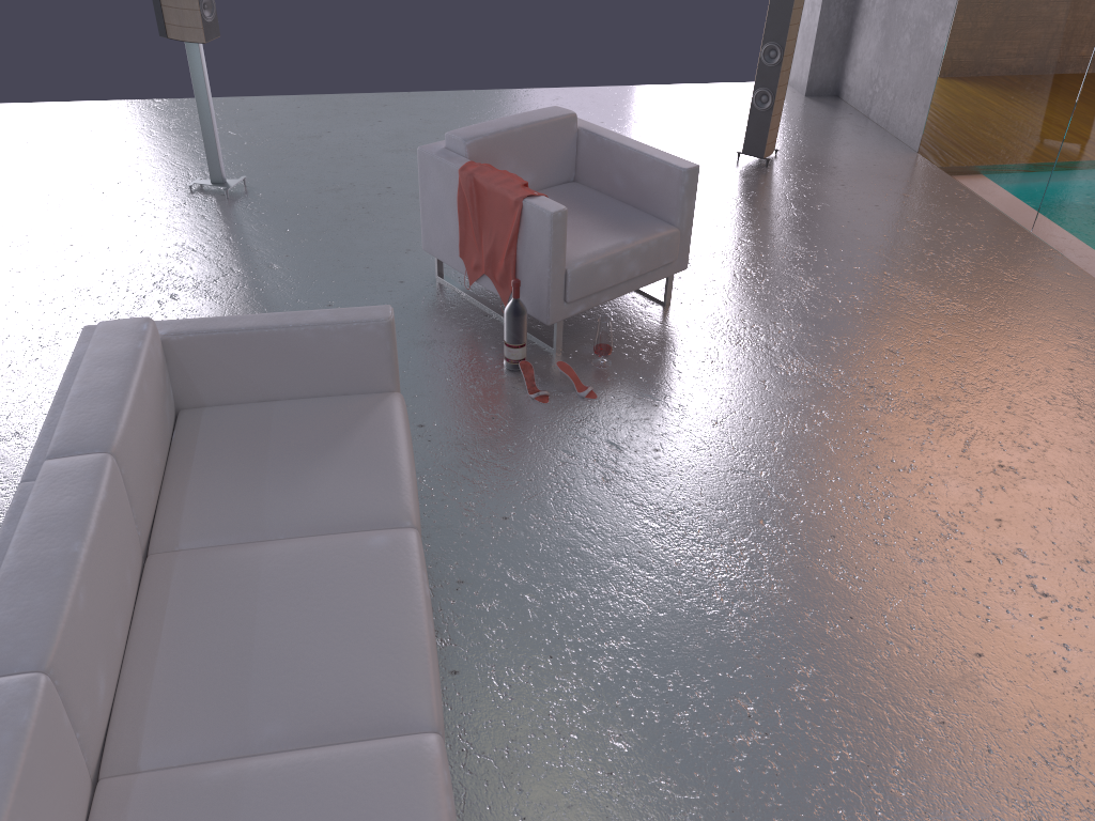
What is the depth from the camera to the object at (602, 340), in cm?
429.7
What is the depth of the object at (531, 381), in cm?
413.9
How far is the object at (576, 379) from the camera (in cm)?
416.5
